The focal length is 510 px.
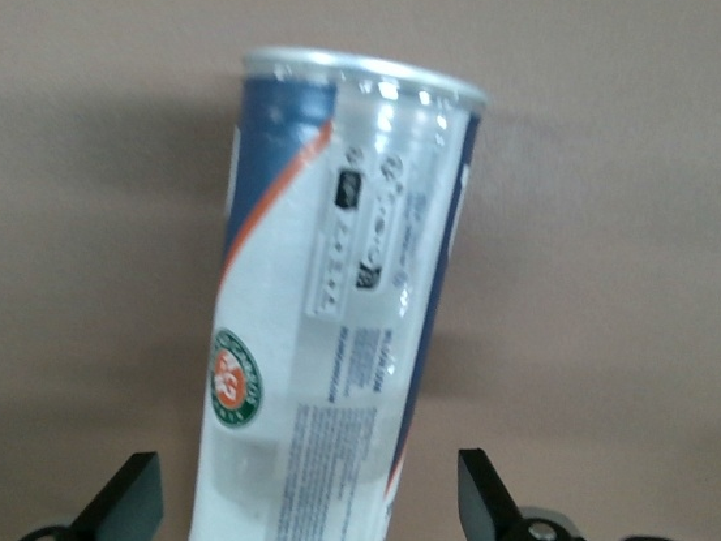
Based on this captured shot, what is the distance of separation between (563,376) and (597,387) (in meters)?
0.016

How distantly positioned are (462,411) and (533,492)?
5.4cm

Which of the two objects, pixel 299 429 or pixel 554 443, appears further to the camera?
pixel 554 443

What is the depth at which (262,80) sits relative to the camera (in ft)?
0.422

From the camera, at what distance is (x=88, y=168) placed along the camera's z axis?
18.7 centimetres

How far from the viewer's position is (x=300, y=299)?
133mm

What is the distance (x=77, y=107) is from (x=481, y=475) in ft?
0.602

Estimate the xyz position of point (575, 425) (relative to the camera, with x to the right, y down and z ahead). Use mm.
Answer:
(94, 68, 221)

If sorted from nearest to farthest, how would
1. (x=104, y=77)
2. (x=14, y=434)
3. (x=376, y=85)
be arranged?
(x=376, y=85)
(x=104, y=77)
(x=14, y=434)

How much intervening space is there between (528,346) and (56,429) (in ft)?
0.674

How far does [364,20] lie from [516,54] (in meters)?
0.056

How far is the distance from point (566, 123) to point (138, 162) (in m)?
0.161

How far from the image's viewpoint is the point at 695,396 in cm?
21.9

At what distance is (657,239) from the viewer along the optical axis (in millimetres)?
202

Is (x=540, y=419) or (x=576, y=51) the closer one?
(x=576, y=51)

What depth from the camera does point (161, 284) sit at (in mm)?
199

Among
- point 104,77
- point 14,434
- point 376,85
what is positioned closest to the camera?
point 376,85

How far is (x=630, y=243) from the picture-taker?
0.662ft

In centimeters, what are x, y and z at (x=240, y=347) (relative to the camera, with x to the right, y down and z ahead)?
(-3.4, 2.1, 14.0)

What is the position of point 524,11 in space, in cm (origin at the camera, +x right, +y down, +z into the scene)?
(5.8, -9.2, 18.0)

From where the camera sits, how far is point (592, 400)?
0.717 ft

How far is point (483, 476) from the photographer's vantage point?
12.9 centimetres

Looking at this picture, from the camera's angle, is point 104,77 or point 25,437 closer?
point 104,77
